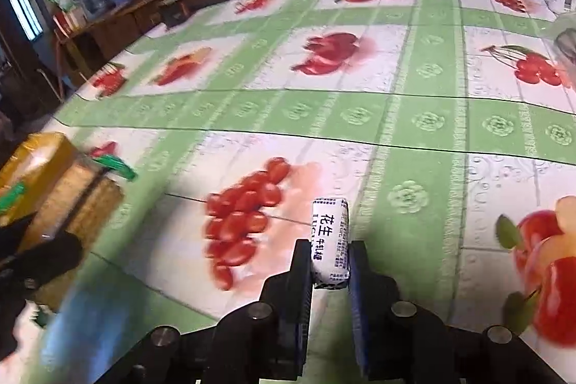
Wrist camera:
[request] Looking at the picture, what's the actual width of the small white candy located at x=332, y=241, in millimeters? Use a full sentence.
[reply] Measured across, the small white candy located at x=332, y=241 comes to 14 millimeters.
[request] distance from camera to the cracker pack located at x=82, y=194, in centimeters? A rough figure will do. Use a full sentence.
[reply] The cracker pack located at x=82, y=194 lies at roughly 14 centimeters from the camera.
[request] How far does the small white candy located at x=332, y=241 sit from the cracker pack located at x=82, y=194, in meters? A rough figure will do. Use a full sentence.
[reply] distance from the cracker pack located at x=82, y=194 to the small white candy located at x=332, y=241 is roughly 0.14 meters
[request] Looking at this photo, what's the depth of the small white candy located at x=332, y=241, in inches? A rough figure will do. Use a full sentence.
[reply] Seen from the camera, the small white candy located at x=332, y=241 lies at a depth of 4 inches.
